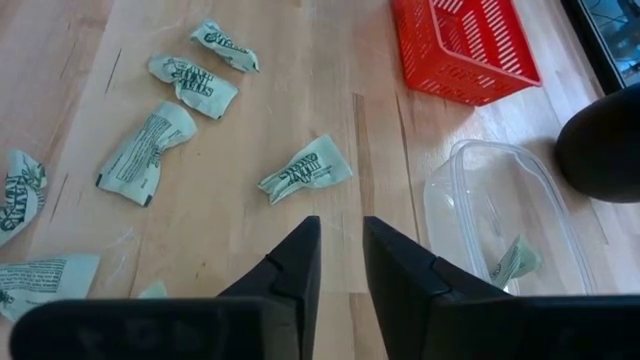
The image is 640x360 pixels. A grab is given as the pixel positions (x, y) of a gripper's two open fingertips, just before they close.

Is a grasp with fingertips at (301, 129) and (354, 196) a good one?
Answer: Yes

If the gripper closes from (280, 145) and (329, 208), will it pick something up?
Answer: Yes

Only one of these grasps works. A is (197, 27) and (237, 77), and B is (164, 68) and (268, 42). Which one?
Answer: B

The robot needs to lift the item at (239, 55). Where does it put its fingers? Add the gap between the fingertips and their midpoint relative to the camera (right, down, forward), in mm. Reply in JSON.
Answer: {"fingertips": [[188, 65], [242, 40]], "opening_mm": 47, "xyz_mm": [-70, -88, 226]}

